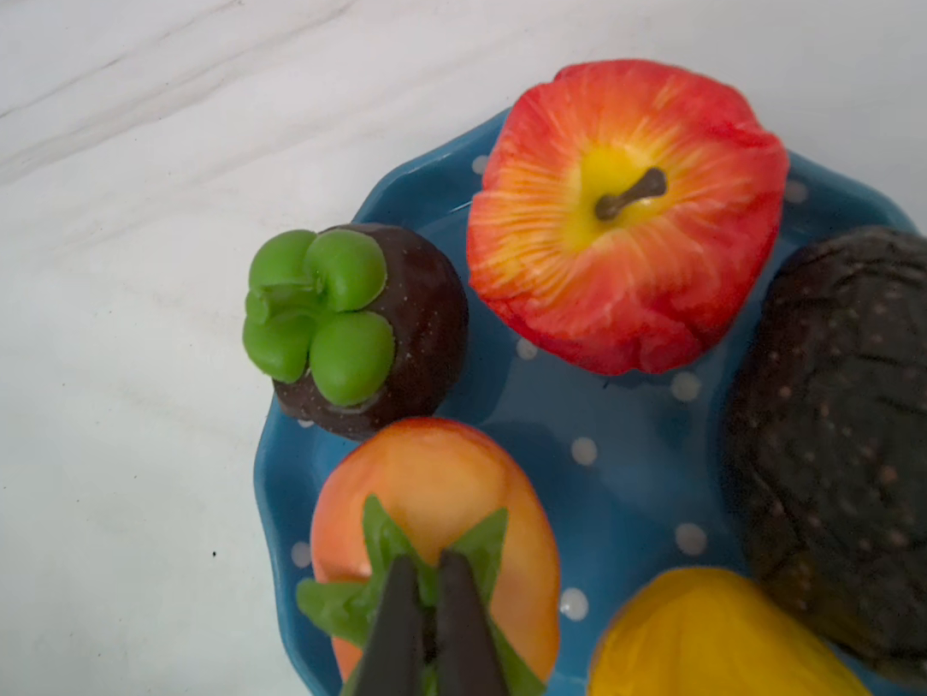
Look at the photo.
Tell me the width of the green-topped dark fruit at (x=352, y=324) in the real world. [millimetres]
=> 58mm
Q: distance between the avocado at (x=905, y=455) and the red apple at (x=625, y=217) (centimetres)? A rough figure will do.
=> 6cm
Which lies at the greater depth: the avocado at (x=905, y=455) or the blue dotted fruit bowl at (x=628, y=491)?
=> The blue dotted fruit bowl
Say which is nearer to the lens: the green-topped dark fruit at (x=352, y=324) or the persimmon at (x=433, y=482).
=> The persimmon
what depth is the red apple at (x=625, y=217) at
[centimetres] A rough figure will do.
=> 11cm
